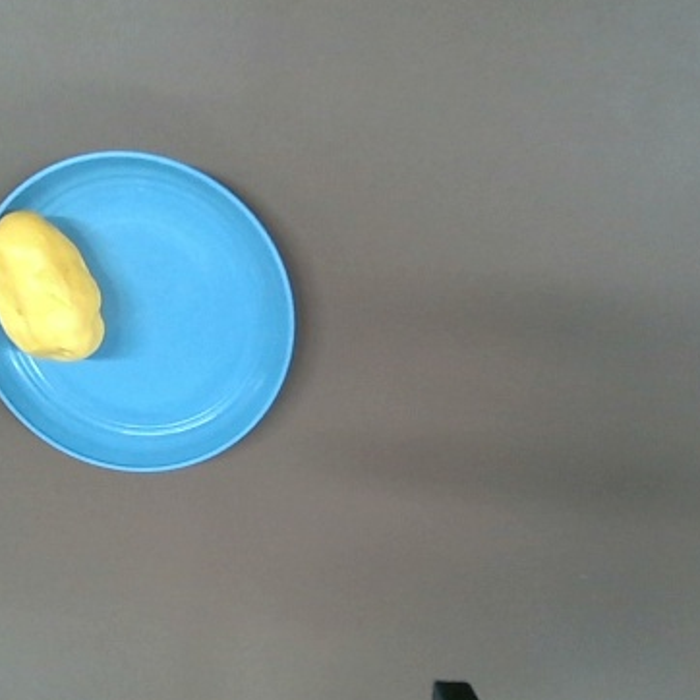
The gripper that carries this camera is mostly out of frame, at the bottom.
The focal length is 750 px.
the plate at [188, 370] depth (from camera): 48.1 cm
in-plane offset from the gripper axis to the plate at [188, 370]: left by 3.7 cm, then up by 5.6 cm
